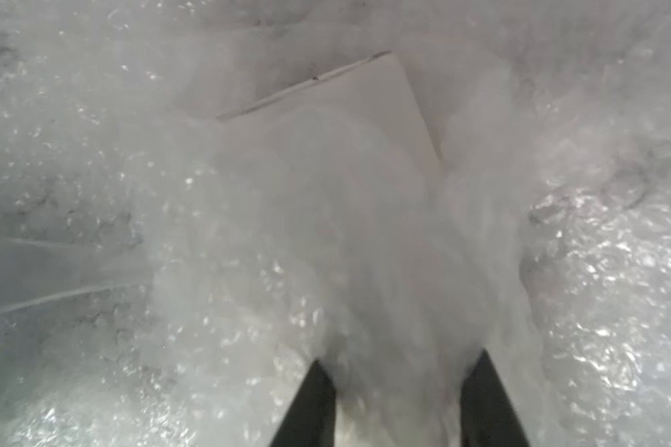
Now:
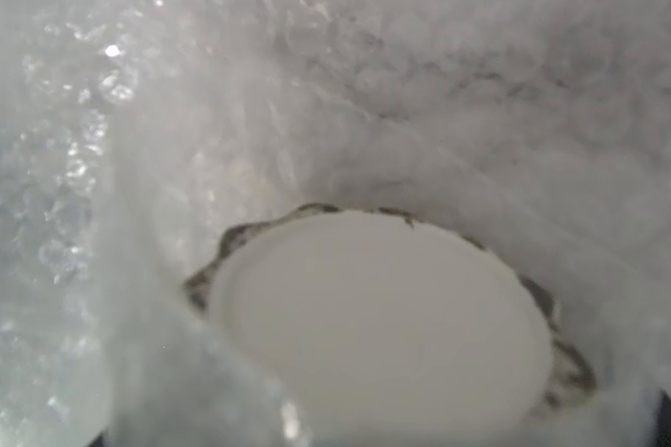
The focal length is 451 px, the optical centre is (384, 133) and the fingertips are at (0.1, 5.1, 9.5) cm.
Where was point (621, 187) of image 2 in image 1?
out of view
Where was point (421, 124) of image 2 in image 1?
[304, 16]
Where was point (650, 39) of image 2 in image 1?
out of view
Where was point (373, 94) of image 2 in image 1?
[268, 15]
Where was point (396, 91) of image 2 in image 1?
[280, 5]
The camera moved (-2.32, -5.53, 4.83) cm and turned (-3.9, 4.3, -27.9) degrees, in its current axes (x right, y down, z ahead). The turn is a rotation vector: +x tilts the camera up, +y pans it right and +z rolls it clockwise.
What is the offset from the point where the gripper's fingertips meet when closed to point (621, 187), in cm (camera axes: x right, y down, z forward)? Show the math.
In image 1: out of view, so can't triangulate
Depth by eye: about 9.1 cm
Right of the camera = (x - centre x) * depth / focal length = (621 - 384) * 9.1 / 451 = 4.8 cm
Down from the camera = (y - centre y) * depth / focal length = (187 - 133) * 9.1 / 451 = 1.1 cm
From the fingertips = (right, down, depth) - fingertips = (4.8, 1.1, 9.1) - (0.1, 5.1, 9.5) = (4.7, -4.0, -0.4) cm
Between the fingers? no
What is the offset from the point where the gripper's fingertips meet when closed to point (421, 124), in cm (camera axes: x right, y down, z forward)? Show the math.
In image 1: (304, 16)
Lens distortion: small
Corrected for the turn = (304, 16) rotated by (3.9, -4.3, 27.9) degrees = (342, -51)
Disparity in y = -51 - 124 = -175 px
Pixels from centre = -51 - 133 = -184 px
Depth = (focal length * move down - pixels from centre * move ahead) / disparity = (451 * (-5.53) - (-184) * 4.83) / (-175) = (-2494.03 - (-888.72)) / (-175) = -1605.31 / (-175) = 9.2 cm
Right of the camera = (x - centre x) * depth / focal length = (421 - 384) * 9.2 / 451 = 0.8 cm
Down from the camera = (y - centre y) * depth / focal length = (124 - 133) * 9.2 / 451 = -0.2 cm
From the fingertips = (right, down, depth) - fingertips = (0.8, -0.2, 9.2) - (0.1, 5.1, 9.5) = (0.7, -5.3, -0.3) cm
Between the fingers? no
